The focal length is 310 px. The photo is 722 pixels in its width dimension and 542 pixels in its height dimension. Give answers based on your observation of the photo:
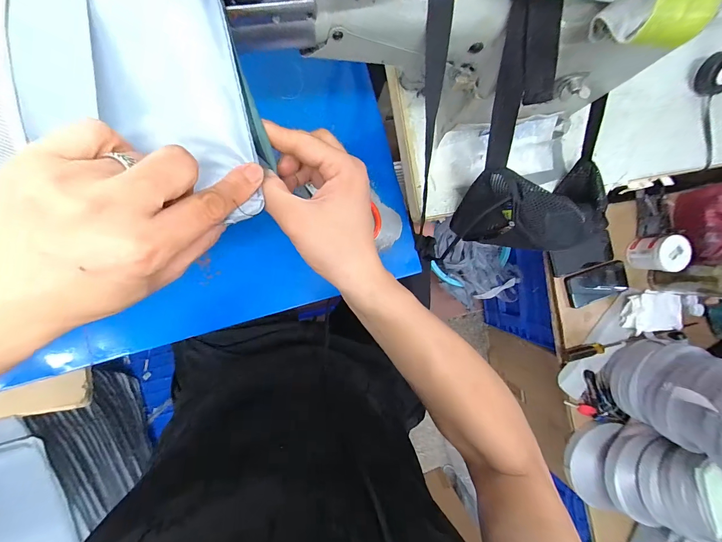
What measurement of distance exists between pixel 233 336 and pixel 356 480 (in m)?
0.326

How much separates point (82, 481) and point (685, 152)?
3.735 ft

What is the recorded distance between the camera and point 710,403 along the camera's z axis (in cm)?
52.7

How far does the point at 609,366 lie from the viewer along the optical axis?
28.50 inches

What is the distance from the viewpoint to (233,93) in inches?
8.50

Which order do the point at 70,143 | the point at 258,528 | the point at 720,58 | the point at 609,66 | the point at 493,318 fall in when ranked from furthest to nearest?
1. the point at 493,318
2. the point at 720,58
3. the point at 609,66
4. the point at 258,528
5. the point at 70,143

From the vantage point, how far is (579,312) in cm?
72.2

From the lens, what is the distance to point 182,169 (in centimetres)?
16.7

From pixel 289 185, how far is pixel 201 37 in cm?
11.5

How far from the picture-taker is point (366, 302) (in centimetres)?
24.7

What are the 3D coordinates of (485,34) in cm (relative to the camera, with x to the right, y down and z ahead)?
(11.1, -21.1, 27.6)

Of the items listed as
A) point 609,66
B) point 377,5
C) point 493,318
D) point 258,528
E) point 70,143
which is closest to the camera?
point 70,143

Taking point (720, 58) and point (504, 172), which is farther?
point (720, 58)

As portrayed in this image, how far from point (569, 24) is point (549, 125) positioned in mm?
181

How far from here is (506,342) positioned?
1.070 meters

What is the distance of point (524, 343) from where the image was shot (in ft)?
3.143

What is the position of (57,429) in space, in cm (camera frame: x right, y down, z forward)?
(-54.3, 28.4, 55.2)

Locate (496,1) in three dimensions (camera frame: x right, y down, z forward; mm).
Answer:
(114, -226, 260)

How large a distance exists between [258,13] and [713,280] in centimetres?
93.5

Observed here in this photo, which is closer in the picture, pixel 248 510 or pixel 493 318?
pixel 248 510

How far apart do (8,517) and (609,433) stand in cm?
125.1

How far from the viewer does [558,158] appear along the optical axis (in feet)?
1.432

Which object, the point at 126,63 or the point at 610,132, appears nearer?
the point at 126,63
